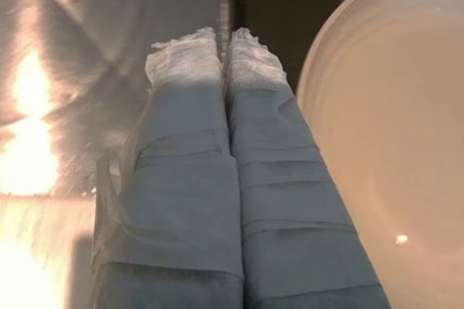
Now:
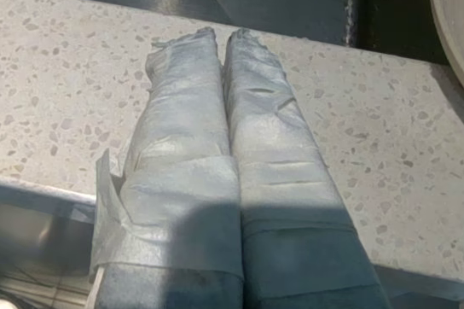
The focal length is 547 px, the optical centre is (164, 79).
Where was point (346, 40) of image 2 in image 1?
hidden
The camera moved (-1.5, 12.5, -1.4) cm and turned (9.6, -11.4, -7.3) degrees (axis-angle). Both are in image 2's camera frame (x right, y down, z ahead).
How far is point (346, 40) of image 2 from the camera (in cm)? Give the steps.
Same point in image 1: hidden, so can't triangulate
Depth ≈ 51.8 cm
